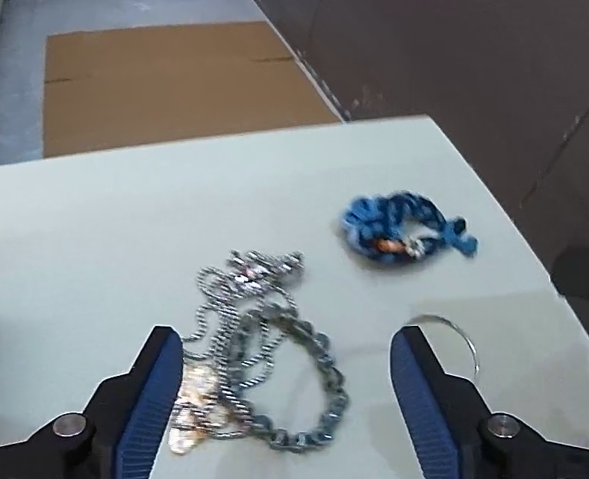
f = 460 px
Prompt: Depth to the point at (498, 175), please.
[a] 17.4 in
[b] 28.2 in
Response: b

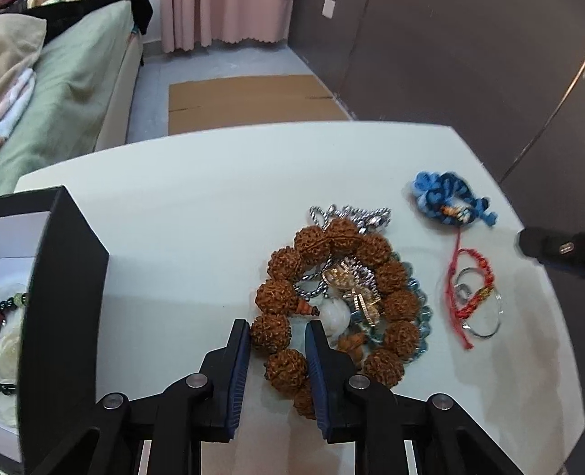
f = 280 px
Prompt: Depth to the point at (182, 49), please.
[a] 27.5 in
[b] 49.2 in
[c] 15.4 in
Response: b

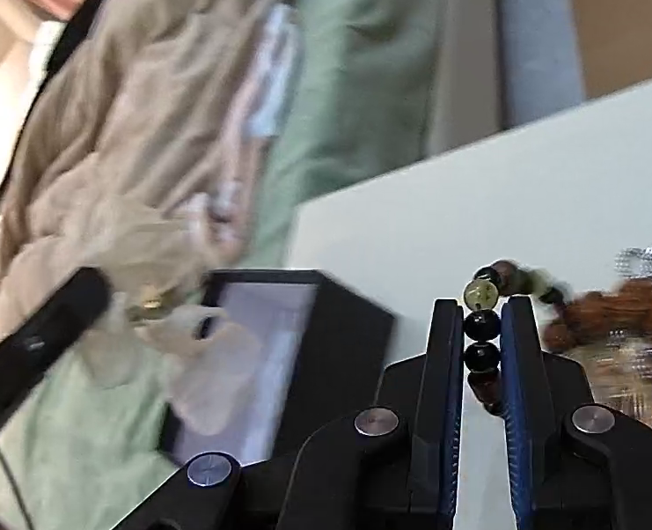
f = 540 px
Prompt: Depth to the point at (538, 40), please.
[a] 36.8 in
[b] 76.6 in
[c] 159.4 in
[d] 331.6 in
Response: a

